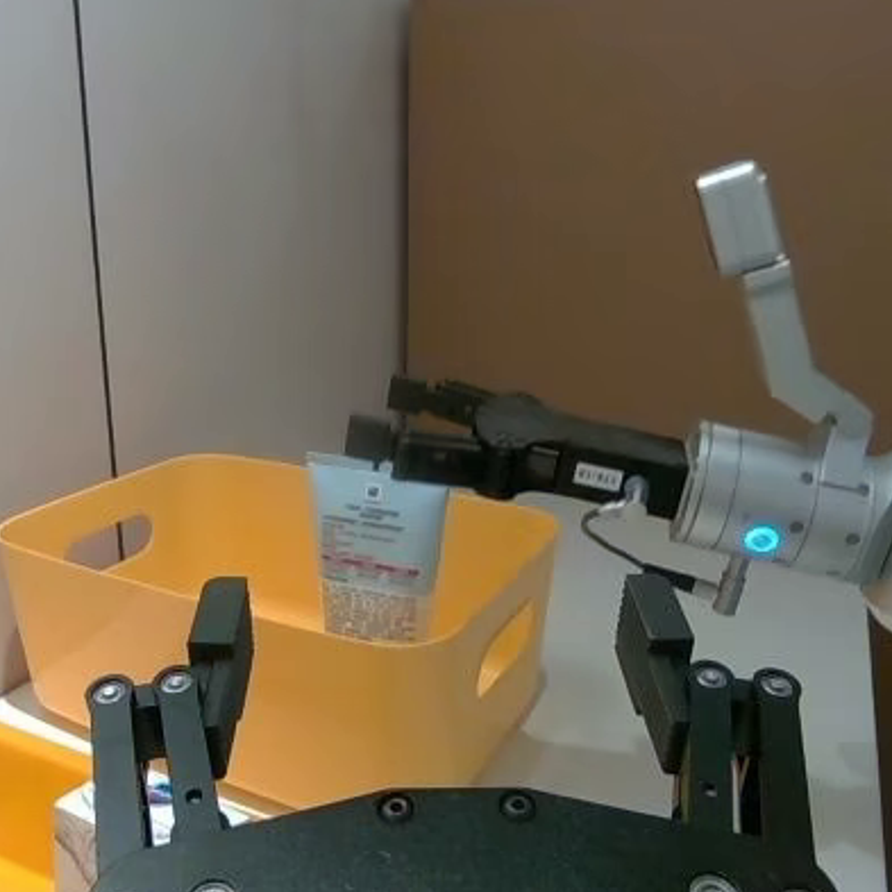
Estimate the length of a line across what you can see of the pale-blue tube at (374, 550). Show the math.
Actual size ≈ 6.5 cm
Edge pixels: (317, 545), (442, 557)
Size in pixels = √((442 - 317)² + (557 - 545)²) = 126 px
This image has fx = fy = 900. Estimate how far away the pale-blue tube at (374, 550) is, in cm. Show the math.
Depth = focal length · actual size / size in pixels = 900 · 6.5 / 126 = 46.4 cm
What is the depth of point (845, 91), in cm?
74.0
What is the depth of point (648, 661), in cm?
16.7
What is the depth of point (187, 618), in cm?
44.0
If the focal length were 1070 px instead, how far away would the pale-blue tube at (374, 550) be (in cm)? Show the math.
Depth = focal length · actual size / size in pixels = 1070 · 6.5 / 126 = 55.2 cm
